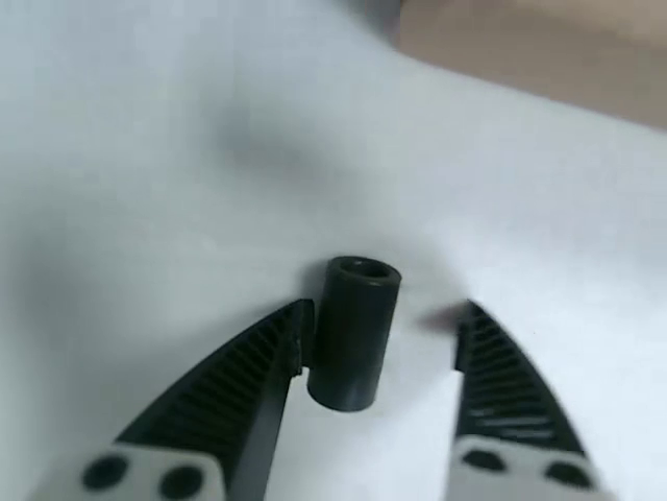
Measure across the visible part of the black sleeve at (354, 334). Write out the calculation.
Actual size ≈ 2.0 cm
Opposite edges: (315, 327), (387, 341)
Apparent size = √((387 - 315)² + (341 - 327)²) = 73 px
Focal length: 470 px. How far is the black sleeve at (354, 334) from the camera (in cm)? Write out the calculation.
Distance from the camera = focal length · actual size / apparent size = 470 · 2.0 / 73 = 12.9 cm
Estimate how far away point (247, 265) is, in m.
0.126
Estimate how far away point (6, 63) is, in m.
0.110
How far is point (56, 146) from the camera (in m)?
0.116
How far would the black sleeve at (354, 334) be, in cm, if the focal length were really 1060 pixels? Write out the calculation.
Distance from the camera = focal length · actual size / apparent size = 1060 · 2.0 / 73 = 29.0 cm
